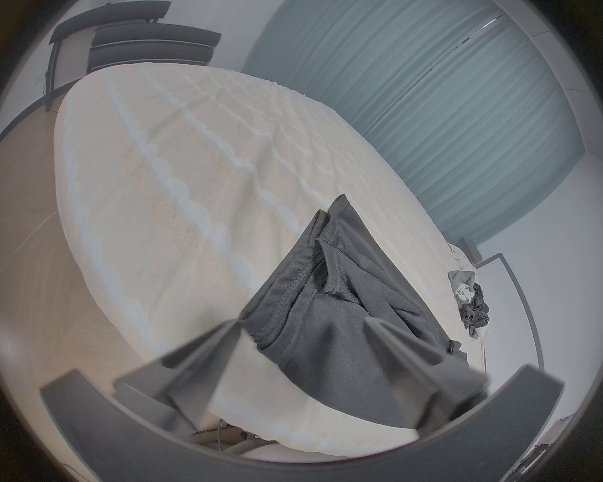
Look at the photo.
- Compute the depth of the surface at (400, 138) in camera coordinates.
- Around 1.203 meters.
- Looking at this photo, is the surface at (401, 163) or the surface at (295, 278) farther from where the picture was taken?
- The surface at (401, 163) is further away.
- From where this photo was taken, how far away is the surface at (256, 309)?
- Approximately 0.101 meters.
- If you measured from the camera, would the surface at (339, 250) or the surface at (264, 275) be closer?
- The closer one is the surface at (264, 275).
- what is distance of the surface at (167, 281) to the camera
- 0.079 meters.
